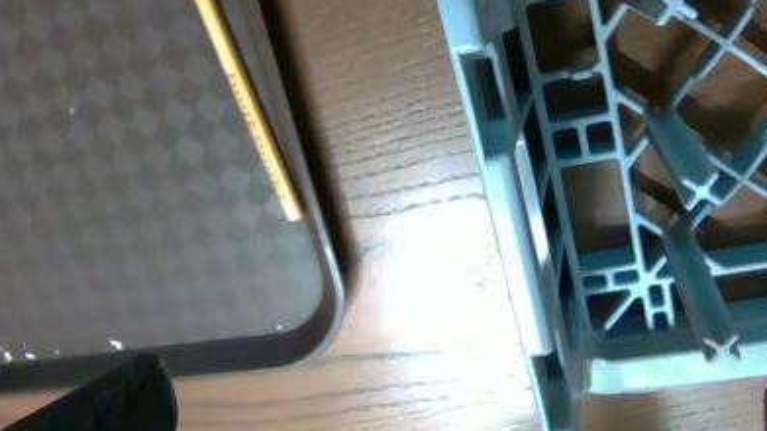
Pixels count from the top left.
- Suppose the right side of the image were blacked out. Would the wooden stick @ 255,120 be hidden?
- No.
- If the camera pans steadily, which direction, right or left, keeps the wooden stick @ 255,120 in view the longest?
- Left.
